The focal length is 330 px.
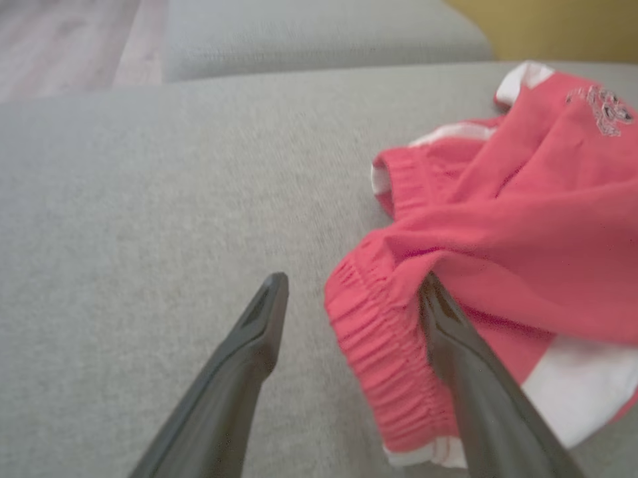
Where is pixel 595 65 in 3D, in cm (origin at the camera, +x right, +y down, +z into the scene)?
(36.1, -22.9, 38.8)

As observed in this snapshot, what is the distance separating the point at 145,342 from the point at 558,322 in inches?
6.39

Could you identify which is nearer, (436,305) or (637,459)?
(436,305)

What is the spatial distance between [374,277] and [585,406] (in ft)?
0.30

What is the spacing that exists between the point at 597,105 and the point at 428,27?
15.86 inches

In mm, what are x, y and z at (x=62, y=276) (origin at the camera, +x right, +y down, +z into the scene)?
(-121, 18, 160)

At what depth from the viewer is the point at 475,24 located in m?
0.63

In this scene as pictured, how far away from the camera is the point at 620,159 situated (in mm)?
163

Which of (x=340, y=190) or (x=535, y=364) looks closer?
(x=535, y=364)

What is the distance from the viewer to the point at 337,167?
210 millimetres

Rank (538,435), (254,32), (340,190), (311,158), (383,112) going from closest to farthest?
(538,435), (340,190), (311,158), (383,112), (254,32)

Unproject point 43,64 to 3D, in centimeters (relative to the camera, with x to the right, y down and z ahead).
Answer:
(-98.4, -62.8, 122.4)

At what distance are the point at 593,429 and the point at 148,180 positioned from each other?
24.7cm

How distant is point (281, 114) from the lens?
0.26 metres

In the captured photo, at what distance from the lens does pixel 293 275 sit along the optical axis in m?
0.16

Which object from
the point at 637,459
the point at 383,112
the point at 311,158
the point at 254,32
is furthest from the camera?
the point at 254,32

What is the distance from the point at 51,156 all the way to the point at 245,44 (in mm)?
329

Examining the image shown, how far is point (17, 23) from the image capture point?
1.54 meters

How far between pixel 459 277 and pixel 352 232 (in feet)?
0.24

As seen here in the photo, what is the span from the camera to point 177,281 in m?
0.16

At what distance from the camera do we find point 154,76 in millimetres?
1154

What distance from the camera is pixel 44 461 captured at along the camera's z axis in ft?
0.37
